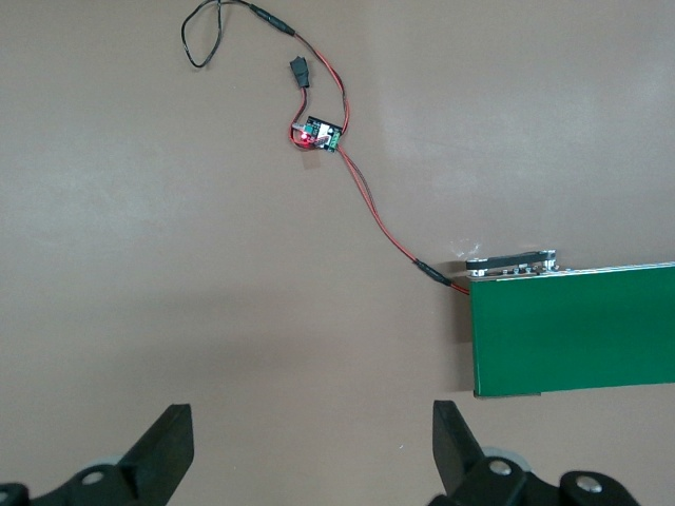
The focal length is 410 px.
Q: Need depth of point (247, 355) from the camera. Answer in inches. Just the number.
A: 23.3
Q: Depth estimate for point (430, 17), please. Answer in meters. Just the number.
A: 0.537
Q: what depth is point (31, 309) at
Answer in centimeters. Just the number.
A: 59.2
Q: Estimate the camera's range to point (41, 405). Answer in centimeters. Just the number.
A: 60.7
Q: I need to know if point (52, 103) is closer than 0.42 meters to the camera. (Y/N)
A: N
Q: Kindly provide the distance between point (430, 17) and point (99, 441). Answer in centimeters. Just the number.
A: 77.0
